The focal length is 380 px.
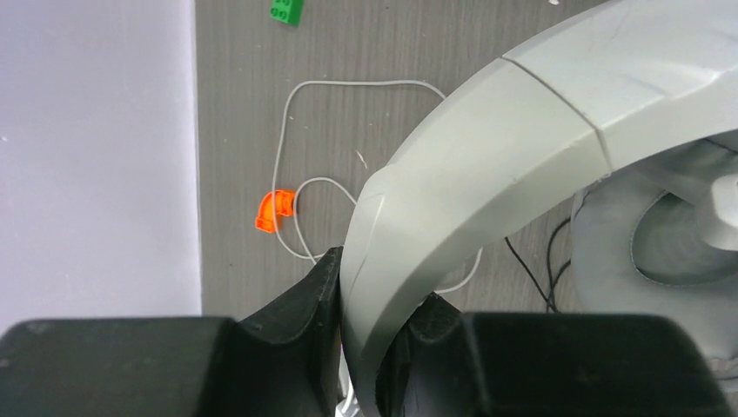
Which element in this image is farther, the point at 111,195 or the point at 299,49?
the point at 111,195

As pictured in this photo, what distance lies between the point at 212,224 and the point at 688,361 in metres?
0.67

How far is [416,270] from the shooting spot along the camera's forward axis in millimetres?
76

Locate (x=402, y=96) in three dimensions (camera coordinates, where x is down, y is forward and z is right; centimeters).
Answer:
(-12.3, 40.5, 3.6)

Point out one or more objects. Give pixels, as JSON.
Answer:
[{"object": "padded cup", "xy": [662, 252]}]

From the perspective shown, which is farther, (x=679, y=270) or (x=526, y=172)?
(x=679, y=270)

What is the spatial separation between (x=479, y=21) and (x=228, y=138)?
0.40m

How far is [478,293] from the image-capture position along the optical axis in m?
0.39

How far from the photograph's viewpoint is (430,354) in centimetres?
4.4

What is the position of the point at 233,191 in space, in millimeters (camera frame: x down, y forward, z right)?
(-30, 589, -212)

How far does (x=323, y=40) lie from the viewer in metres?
0.45

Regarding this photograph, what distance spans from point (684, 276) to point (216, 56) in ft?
1.98

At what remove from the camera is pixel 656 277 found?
147 mm

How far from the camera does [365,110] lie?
1.422 ft

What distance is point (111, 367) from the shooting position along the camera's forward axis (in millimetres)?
31

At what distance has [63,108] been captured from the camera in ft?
1.59

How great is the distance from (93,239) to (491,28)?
592 millimetres

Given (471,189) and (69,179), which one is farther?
(69,179)
